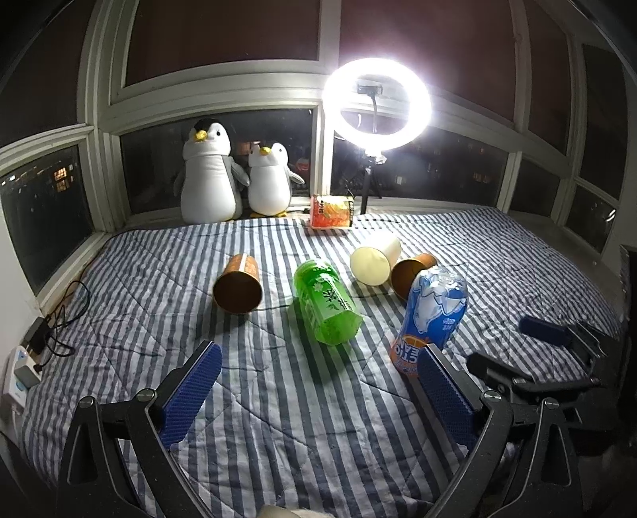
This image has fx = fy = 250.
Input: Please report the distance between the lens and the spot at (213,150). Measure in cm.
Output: Along the camera's viewing axis, the spot at (213,150) is 50.7 cm out.
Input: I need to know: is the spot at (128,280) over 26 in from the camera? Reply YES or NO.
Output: NO
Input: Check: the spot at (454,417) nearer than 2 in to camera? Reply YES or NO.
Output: NO
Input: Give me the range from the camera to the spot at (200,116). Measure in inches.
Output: Measured from the camera, the spot at (200,116) is 20.8 in away.
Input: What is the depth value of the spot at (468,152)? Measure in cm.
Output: The range from the camera to the spot at (468,152) is 72.2 cm.
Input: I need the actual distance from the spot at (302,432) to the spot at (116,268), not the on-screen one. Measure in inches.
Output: The distance from the spot at (302,432) to the spot at (116,268) is 19.9 in.
